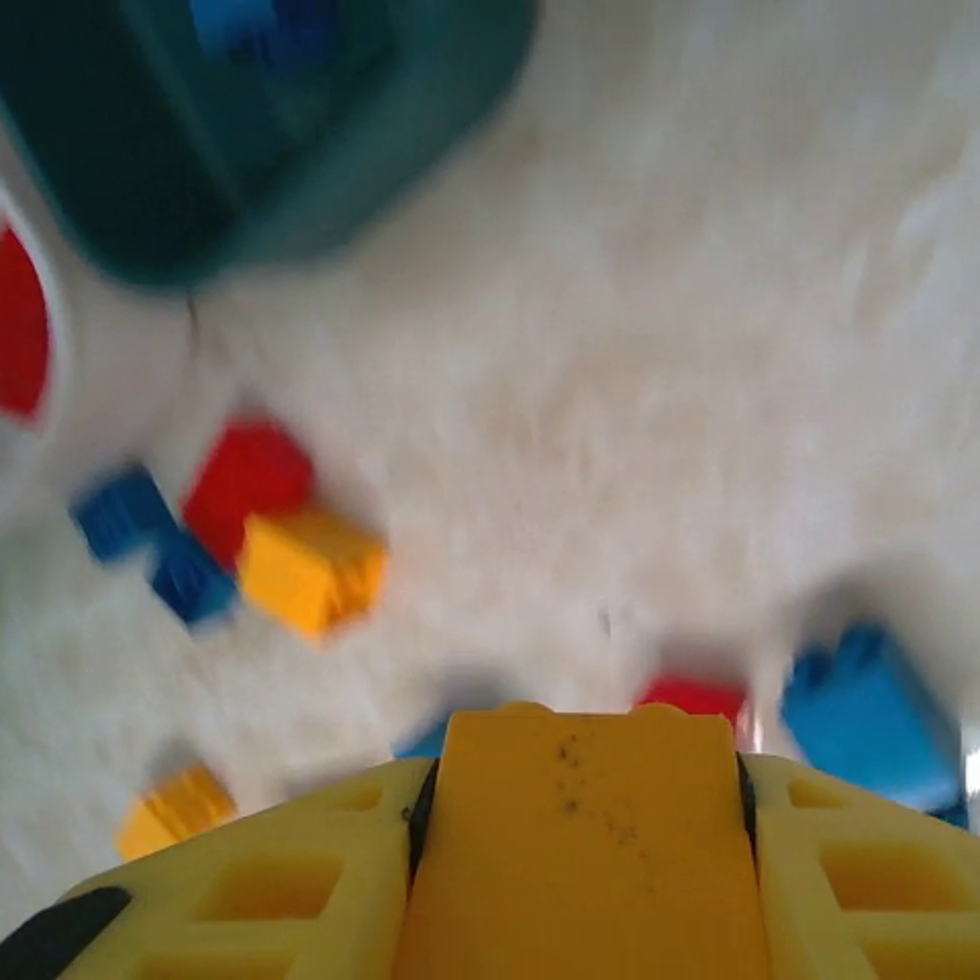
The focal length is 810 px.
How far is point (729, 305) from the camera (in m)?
0.231
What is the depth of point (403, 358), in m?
0.281
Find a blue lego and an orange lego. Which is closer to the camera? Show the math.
Blue lego: pixel (121, 515), depth ~ 33.4 cm
Orange lego: pixel (313, 570), depth ~ 27.6 cm
Depths: 27.6 < 33.4
Closer: orange lego
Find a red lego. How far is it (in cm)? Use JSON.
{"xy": [258, 470], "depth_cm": 29.2}
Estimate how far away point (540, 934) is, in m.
0.066
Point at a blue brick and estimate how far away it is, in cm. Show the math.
Location: (190, 580)
Edges: (162, 550), (221, 615)
Apparent size = sqrt((221 - 162)**2 + (615 - 550)**2) = 88 px
Actual size ~ 3.5 cm
Depth = focal length * actual size / apparent size = 810 * 3.5 / 88 = 32.2 cm
